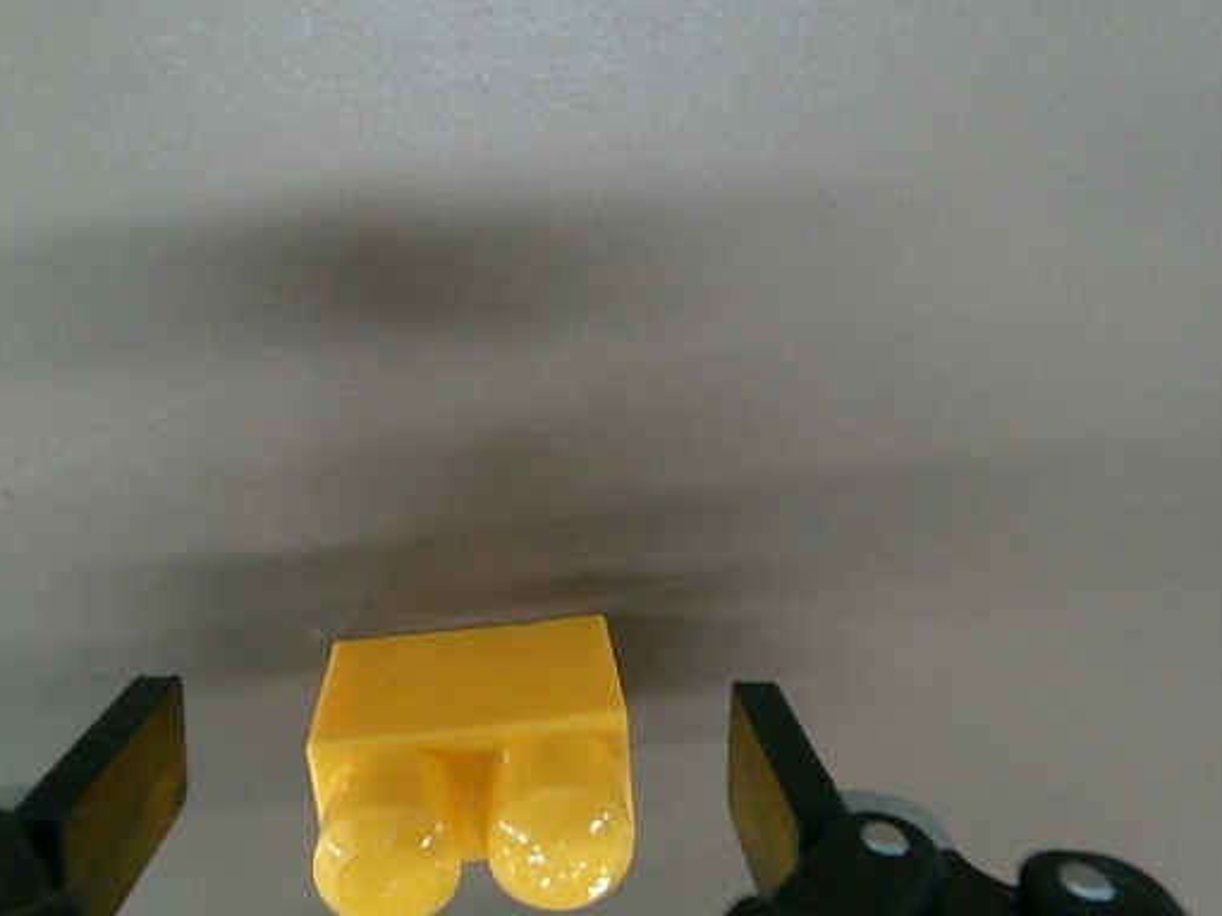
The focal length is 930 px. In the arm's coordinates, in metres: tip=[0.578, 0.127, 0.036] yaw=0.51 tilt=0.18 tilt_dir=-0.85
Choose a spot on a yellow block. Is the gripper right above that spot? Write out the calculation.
Yellow block: at (465, 699)
Spot straight below the gripper: (465, 579)
Offset right in the image ≈ 0.000 m
Offset up in the image ≈ -0.013 m
Image right, in the arm's axes = (cos(yaw), sin(yaw)) = (cos(0.51), sin(0.51)) = (0.873, 0.488)
Image up, in the arm's axes = (-sin(yaw), cos(yaw)) = (-0.488, 0.873)
Move = offset right × image right + offset up × image up = 0.000 × (0.873, 0.488) + (-0.013) × (-0.488, 0.873) = (0.006, -0.011) m
New position = tip + move = (0.578, 0.127) + (0.006, -0.011) = (0.584, 0.116) m
Length of the move = √(0.006² + (-0.011)²) = 0.013 m
Lined up (within 0.02 m)? 0.013 < 0.02, so yes
